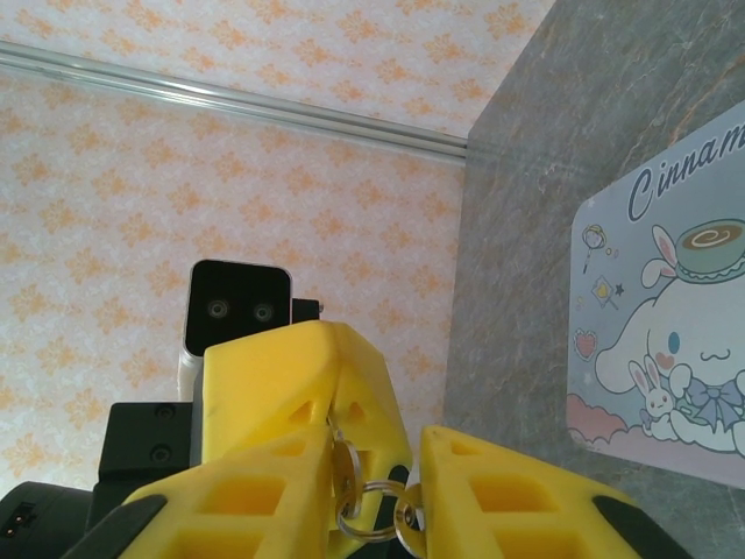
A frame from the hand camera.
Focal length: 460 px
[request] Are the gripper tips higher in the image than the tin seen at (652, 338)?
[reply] no
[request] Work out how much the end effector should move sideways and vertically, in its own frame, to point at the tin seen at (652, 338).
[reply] 11.1 cm right / 3.0 cm down
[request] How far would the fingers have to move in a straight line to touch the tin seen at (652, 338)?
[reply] 14.3 cm
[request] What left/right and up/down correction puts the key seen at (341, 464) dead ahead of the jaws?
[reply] 0.8 cm left / 0.2 cm down
